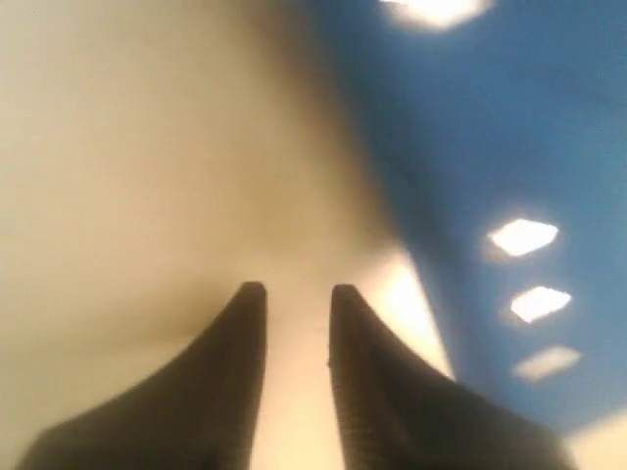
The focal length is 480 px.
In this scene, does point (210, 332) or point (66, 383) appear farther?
point (66, 383)

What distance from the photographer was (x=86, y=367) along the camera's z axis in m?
0.125

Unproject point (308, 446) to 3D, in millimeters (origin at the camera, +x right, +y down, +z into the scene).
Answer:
(-1, 78, 163)

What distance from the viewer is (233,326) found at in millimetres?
92

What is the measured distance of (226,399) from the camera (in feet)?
0.216

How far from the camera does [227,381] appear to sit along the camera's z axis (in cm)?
7.4

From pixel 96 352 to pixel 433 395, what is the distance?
0.093m

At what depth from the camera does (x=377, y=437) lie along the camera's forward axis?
0.077 metres

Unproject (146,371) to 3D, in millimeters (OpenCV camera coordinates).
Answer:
(-46, 44, 135)

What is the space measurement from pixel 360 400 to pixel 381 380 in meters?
0.019

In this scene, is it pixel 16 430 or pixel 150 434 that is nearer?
pixel 150 434

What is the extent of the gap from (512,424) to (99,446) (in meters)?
0.049

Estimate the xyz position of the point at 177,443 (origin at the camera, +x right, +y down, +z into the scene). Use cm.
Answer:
(-1.4, 2.5, 5.2)

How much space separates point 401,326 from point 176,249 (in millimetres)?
79

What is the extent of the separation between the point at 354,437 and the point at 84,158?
0.092m

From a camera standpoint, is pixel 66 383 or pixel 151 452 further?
pixel 66 383

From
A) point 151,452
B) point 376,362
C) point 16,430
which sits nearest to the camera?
point 151,452

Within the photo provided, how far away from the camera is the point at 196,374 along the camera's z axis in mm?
74

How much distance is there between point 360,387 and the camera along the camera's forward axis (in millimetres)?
94

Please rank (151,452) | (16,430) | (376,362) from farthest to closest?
(16,430) > (376,362) > (151,452)

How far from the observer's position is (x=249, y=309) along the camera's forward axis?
0.100 m

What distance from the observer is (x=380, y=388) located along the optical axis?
0.077 meters
